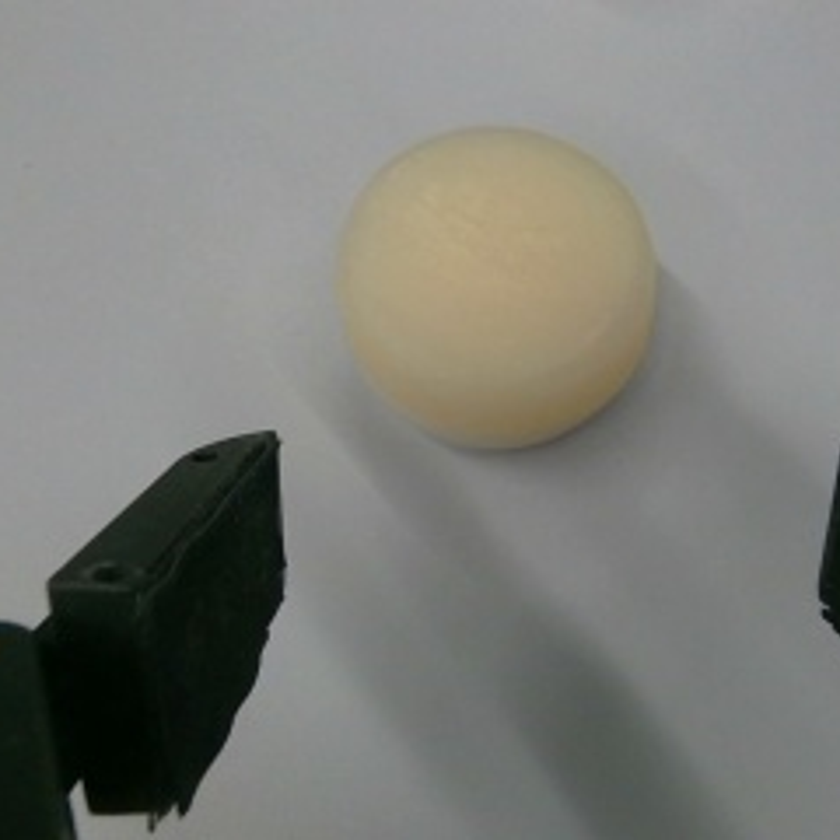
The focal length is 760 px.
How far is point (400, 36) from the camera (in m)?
0.208
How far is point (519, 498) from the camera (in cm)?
16.8
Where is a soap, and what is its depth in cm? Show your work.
Position in the image: (498, 285)
Opposite edges: (497, 127), (497, 449)
Size in pixels = 449 − 127 = 322 px
Actual size ≈ 6.9 cm
Distance = focal length × actual size / size in pixels = 760 × 6.9 / 322 = 16.3 cm
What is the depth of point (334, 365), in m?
0.179
